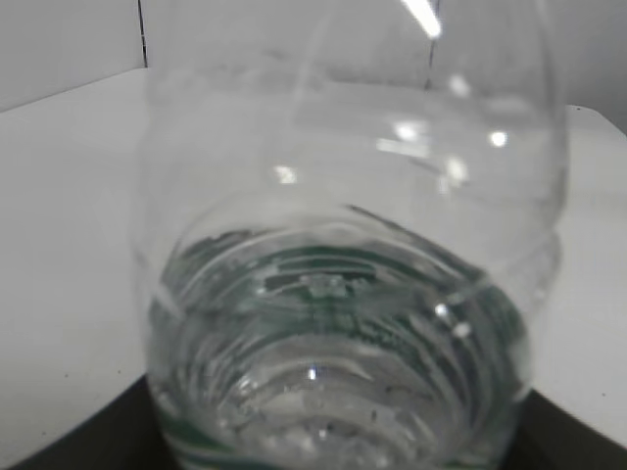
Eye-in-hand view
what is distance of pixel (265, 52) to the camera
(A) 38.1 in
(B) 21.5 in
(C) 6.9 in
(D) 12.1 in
B
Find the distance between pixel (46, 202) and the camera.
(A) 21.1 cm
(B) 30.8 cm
B
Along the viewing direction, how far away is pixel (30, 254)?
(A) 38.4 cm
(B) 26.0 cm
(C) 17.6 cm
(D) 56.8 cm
B
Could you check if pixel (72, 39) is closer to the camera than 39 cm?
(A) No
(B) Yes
A
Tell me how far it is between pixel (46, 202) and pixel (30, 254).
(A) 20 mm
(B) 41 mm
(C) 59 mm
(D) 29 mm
C
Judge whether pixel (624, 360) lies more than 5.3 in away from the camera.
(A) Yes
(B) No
A
